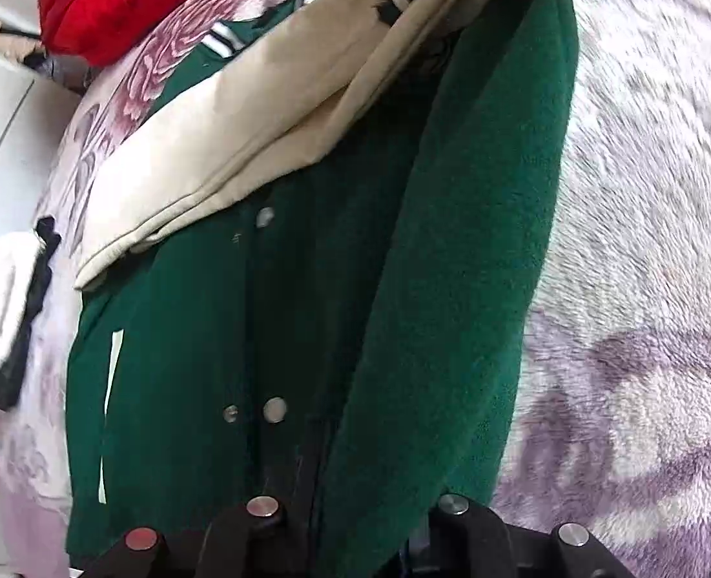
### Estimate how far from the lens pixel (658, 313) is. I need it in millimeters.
157mm.

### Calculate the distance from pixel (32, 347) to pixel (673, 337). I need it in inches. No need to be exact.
34in.

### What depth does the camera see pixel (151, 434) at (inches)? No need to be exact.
11in.

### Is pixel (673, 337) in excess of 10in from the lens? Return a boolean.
False

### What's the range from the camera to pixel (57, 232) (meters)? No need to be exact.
0.63m.

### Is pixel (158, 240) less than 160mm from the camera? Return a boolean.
False

